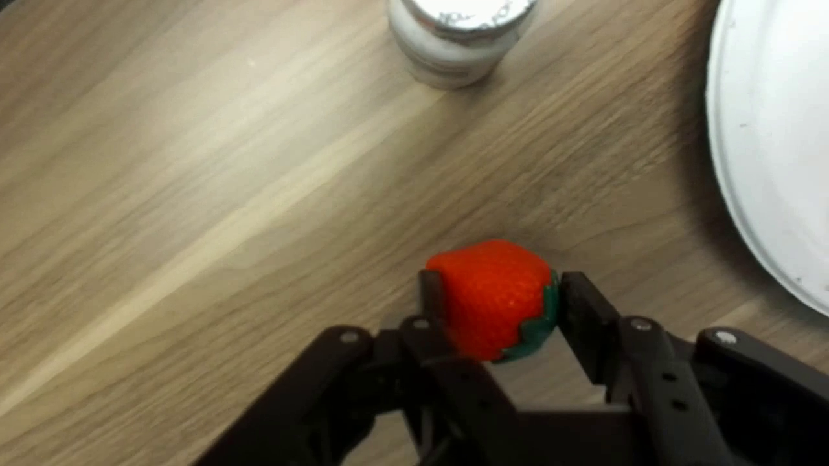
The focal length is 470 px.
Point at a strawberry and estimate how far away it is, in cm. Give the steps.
Location: (499, 280)
Opposite edges: (481, 243), (519, 357)
Apparent span = √((519 - 481)² + (357 - 243)²) = 120 px
Physical span ≈ 4.1 cm
Distance from the camera = focal length × physical span / apparent span = 470 × 4.1 / 120 = 16.1 cm
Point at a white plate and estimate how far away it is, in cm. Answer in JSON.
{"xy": [767, 96], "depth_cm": 19.2}
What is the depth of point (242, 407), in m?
0.22
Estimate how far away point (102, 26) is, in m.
0.19
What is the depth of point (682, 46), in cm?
19.2
